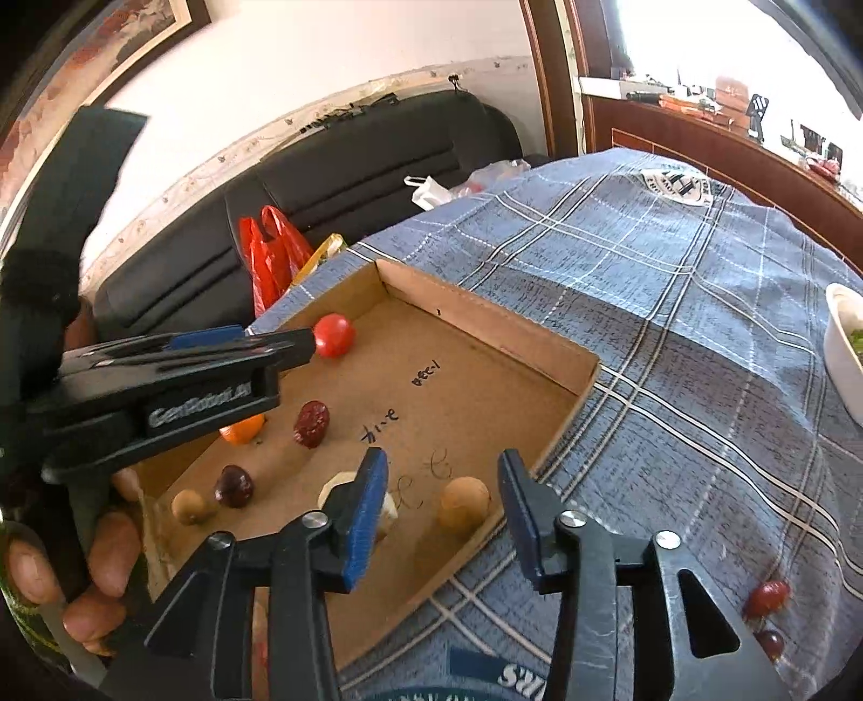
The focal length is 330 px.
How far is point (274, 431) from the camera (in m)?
0.217
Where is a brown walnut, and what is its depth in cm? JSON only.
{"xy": [464, 504], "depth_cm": 14.1}
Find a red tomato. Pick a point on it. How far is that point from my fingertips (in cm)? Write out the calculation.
Where the fingertips would meet: at (443, 462), depth ≈ 12.9 cm
Red tomato: at (333, 335), depth ≈ 23.4 cm
Ahead = object depth − fingertip depth = 23.4 − 12.9 = 10.5 cm
Right of the fingertips ≈ -7.9 cm
Down from the fingertips ≈ -6.3 cm
Straight-line distance = √(ahead² + right² + down²) = √(10.5² + (-7.9)² + (-6.3)²) = 14.6 cm
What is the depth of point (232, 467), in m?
0.179
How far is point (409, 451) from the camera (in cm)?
18.9
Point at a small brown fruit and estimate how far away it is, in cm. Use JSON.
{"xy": [189, 507], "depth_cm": 16.5}
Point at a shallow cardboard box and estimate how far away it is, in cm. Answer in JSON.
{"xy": [486, 318], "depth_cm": 21.4}
